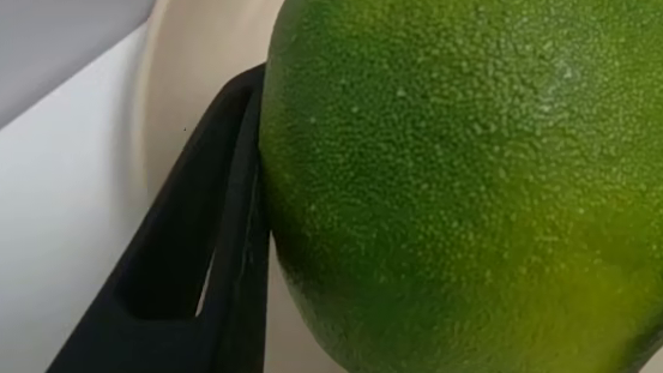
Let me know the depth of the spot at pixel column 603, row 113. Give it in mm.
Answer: 84 mm.
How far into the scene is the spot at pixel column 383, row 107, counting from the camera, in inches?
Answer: 3.5 in.
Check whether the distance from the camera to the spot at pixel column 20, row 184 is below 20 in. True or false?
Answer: True.
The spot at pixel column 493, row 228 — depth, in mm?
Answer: 85 mm.
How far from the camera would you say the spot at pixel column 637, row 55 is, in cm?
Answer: 8.6 cm.
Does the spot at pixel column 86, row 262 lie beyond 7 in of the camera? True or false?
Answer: True.
